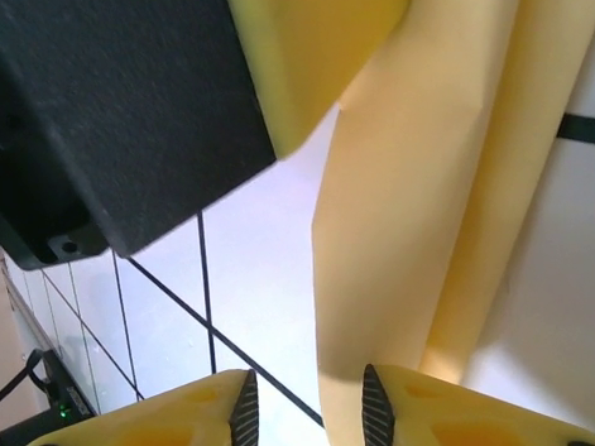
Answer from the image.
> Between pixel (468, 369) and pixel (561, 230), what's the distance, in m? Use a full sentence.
Measured in 3D, the distance from pixel (468, 369) to pixel (561, 230) is 0.038 meters.
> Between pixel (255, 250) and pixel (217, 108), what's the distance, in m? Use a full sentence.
Measured in 3D, the distance from pixel (255, 250) to pixel (217, 108) is 0.089 meters.
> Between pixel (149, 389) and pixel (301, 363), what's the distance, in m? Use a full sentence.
Measured in 3D, the distance from pixel (149, 389) to pixel (301, 363) is 0.167 meters.
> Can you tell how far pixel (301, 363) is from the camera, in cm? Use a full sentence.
In camera coordinates, pixel (301, 363) has a depth of 15.4 centimeters.
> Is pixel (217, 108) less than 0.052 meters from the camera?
No.
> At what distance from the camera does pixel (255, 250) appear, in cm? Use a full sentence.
Measured from the camera, pixel (255, 250) is 15.7 centimeters away.
